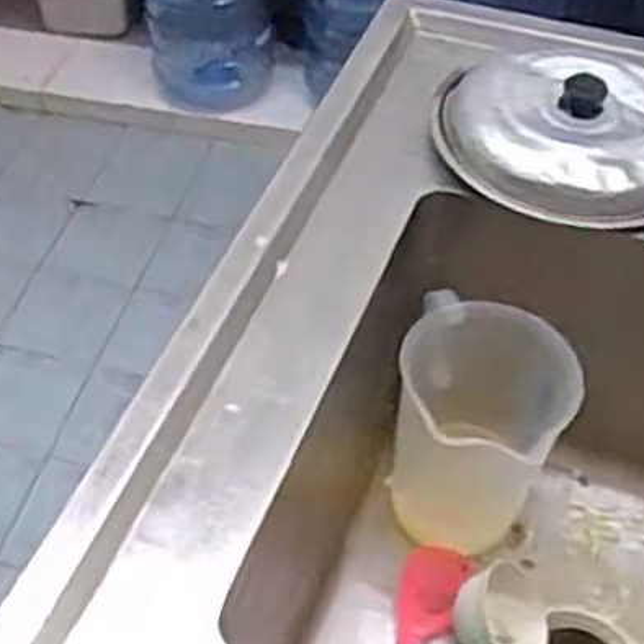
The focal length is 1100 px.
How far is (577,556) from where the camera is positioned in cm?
104.7

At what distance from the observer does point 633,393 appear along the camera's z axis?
41.05 inches

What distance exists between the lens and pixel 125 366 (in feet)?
6.066

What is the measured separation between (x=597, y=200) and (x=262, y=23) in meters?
1.452

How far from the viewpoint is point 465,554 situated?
39.79 inches

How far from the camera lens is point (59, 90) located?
2374 millimetres

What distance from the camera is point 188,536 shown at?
71.4 cm

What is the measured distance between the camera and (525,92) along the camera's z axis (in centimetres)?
96.5

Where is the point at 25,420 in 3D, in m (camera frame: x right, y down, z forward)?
(-0.498, 0.165, 1.818)

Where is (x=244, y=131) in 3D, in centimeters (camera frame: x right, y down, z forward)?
(-16.2, -39.5, 225.3)

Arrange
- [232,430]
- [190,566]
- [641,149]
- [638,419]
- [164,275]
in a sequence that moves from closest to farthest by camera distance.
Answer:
[190,566] → [232,430] → [641,149] → [638,419] → [164,275]

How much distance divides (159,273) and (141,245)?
104 mm

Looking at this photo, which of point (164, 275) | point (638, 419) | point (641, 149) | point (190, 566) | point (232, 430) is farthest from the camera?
point (164, 275)

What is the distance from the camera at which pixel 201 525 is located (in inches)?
28.46

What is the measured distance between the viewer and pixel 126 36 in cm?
230.2

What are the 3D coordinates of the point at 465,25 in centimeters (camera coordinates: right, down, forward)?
(14.2, -29.7, 109.7)

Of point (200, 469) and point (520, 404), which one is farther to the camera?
point (520, 404)

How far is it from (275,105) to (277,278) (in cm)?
143.4

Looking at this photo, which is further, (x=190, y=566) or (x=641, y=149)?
(x=641, y=149)

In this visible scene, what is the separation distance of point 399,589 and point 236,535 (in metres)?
0.322

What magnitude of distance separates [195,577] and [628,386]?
514 mm

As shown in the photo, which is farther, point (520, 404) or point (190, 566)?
point (520, 404)

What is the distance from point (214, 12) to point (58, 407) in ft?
2.962
